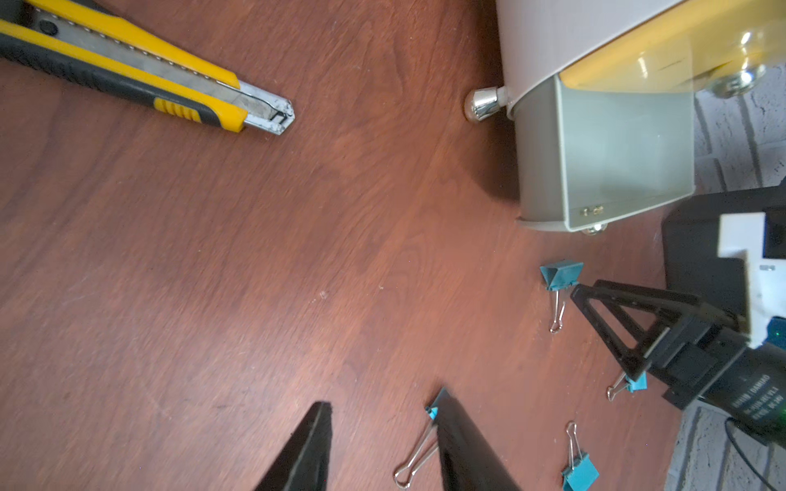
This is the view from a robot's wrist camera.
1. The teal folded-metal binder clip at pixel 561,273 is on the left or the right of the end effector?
right
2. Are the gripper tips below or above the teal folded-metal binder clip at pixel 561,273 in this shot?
below
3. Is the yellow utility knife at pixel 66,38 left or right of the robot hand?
left
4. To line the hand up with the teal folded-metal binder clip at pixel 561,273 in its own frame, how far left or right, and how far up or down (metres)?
right by 0.194 m and down by 0.072 m
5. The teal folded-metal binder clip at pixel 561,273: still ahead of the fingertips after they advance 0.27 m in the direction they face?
no
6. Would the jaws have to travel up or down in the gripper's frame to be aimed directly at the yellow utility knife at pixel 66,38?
up
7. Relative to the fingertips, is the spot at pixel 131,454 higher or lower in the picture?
lower
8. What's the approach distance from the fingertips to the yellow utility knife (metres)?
approx. 0.080 m
